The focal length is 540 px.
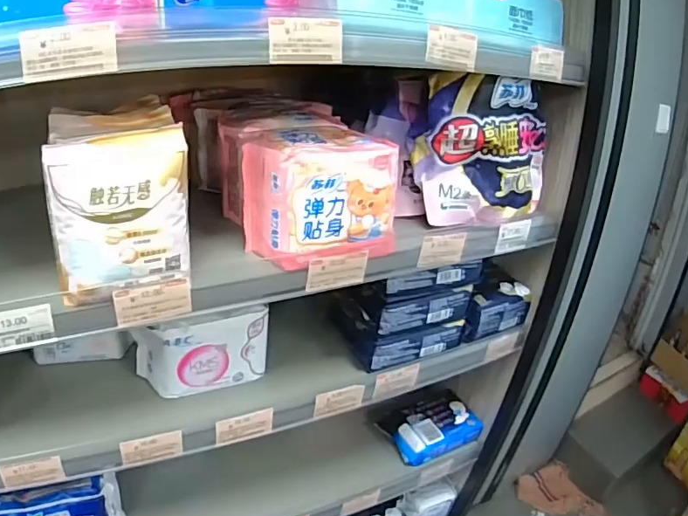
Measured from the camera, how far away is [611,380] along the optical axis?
7.189 feet

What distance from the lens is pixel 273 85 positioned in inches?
27.09

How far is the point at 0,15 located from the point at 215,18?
0.220 meters

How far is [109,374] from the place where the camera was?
492 mm

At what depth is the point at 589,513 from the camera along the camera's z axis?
184.4cm

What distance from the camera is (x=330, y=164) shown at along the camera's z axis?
0.389 meters

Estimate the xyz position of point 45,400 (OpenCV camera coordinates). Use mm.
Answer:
(-278, 137, 440)

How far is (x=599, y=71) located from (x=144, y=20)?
0.454 metres

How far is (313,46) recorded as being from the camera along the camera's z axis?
34.3cm

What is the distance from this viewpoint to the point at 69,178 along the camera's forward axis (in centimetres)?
29.4

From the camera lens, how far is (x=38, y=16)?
0.856 feet

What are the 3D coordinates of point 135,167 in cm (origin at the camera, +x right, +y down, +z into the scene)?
(-12.6, -5.8, 31.2)

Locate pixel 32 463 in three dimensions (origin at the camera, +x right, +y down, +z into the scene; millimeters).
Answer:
(-248, 171, 362)

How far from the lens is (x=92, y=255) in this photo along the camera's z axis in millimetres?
322
